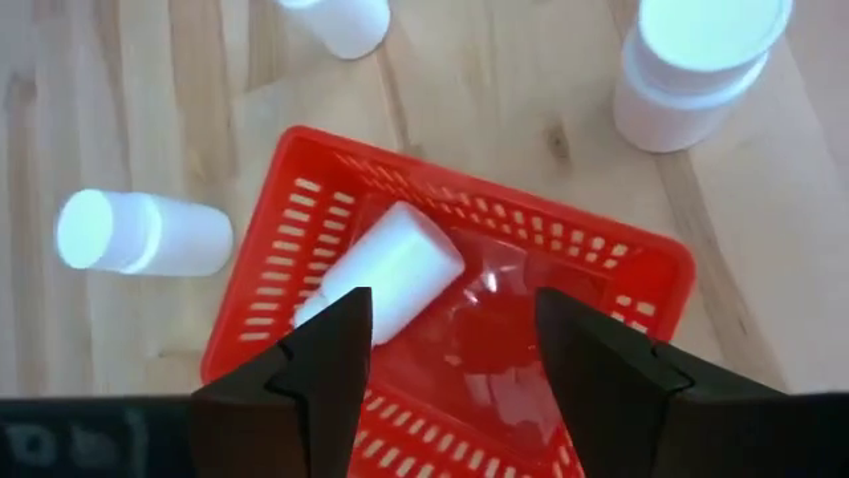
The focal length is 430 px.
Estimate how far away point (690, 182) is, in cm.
17.3
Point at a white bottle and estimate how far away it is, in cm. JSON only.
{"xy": [128, 233], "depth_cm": 18.9}
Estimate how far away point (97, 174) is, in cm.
29.2
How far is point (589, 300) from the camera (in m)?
0.179
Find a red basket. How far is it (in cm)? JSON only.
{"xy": [431, 433], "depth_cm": 18.3}
